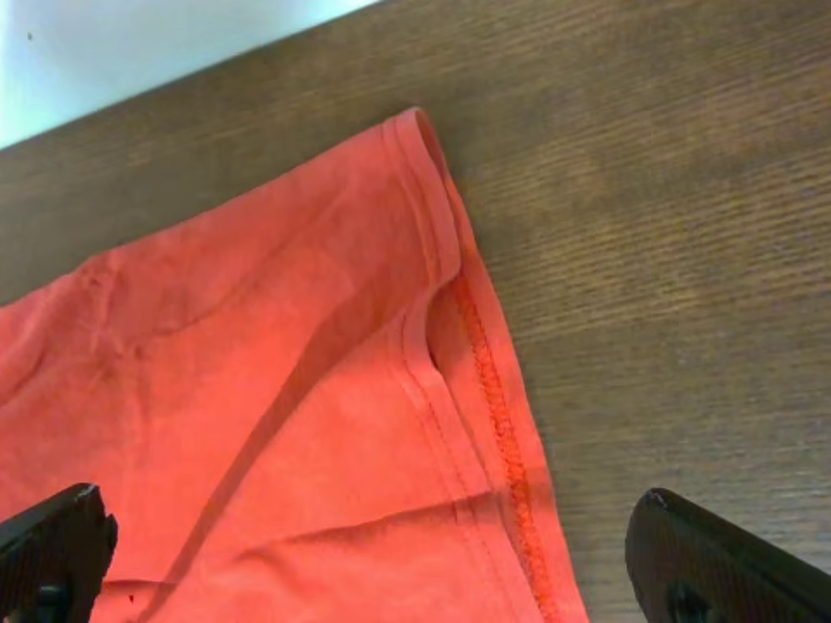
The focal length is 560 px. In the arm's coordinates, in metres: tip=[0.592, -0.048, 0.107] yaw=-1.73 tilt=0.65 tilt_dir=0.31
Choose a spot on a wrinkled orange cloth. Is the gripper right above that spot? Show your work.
Wrinkled orange cloth: at (257, 372)
Going straight down, the gripper lands at: (469, 451)
Error right in the image ≈ -0.085 m
Error up in the image ≈ 0.028 m
Image right, in the arm's axes = (cos(yaw), sin(yaw)) = (cos(-1.73), sin(-1.73)) = (-0.159, -0.987)
Image up, in the arm's axes = (-sin(yaw), cos(yaw)) = (0.987, -0.159)
Move = error right * image right + error up * image up = -0.085 * (-0.159, -0.987) + 0.028 * (0.987, -0.159) = (0.041, 0.079) m
New position = tip + move = (0.592, -0.048) + (0.041, 0.079) = (0.633, 0.031) m
Distance to move = sqrt(0.041^2 + 0.079^2) = 0.089 m
Lined up (within 0.02 m)? 0.089 >= 0.02, so no
